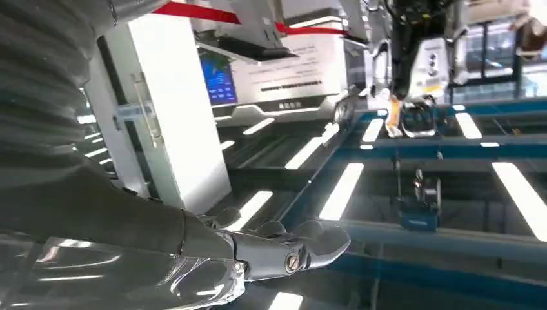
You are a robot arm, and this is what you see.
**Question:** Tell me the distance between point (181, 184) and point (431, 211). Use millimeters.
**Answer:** 2626 mm

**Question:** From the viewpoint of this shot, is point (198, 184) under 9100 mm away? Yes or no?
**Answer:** yes

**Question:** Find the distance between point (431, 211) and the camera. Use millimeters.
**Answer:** 2085 mm

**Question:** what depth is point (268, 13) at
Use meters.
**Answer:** 1.301 m

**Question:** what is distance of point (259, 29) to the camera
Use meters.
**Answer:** 1.218 m

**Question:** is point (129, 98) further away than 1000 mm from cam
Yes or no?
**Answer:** yes

